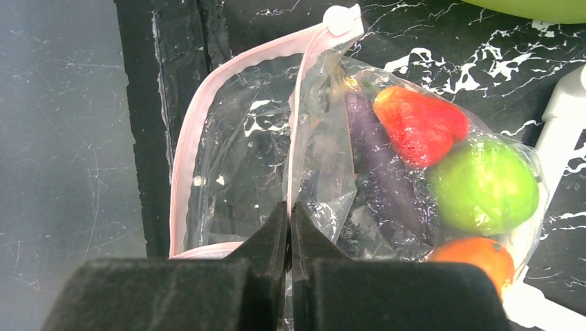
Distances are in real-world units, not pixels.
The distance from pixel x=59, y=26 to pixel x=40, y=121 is 144 millimetres.
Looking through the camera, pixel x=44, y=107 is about 435 millimetres away.
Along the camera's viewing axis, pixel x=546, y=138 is 259 millimetres out.
